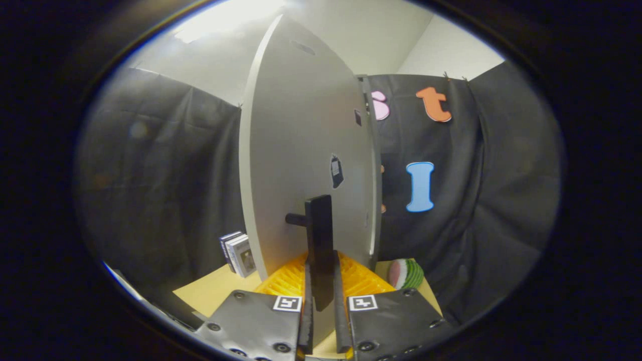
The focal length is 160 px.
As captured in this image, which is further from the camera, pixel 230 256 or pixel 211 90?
pixel 211 90

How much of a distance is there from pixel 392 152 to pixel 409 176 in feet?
0.566

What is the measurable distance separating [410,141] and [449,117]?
0.319m

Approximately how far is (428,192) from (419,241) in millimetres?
347

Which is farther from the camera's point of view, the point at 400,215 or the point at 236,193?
the point at 236,193

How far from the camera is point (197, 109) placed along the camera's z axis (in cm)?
71.4

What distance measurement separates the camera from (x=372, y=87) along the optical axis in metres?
0.813

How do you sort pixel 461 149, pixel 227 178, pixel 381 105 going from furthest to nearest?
pixel 227 178
pixel 381 105
pixel 461 149

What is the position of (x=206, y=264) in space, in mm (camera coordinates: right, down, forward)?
(-712, 537, 684)

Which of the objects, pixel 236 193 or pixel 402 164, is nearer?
pixel 402 164

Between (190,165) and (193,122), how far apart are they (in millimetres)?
323

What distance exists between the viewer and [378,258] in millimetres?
905

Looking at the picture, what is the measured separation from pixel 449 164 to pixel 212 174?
1406 millimetres

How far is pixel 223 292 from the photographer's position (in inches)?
20.42

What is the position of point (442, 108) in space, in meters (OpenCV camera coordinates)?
(0.667, -0.513, 0.650)

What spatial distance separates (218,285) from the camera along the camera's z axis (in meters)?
0.561

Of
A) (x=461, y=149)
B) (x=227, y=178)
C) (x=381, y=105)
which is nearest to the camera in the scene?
(x=461, y=149)

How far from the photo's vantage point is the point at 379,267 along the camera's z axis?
76.8 centimetres

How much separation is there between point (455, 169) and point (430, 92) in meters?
0.540

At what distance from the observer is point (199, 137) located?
30.30 inches

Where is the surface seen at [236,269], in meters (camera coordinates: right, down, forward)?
(-0.479, 0.510, 0.686)

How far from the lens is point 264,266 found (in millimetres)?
105

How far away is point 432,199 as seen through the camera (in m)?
0.766
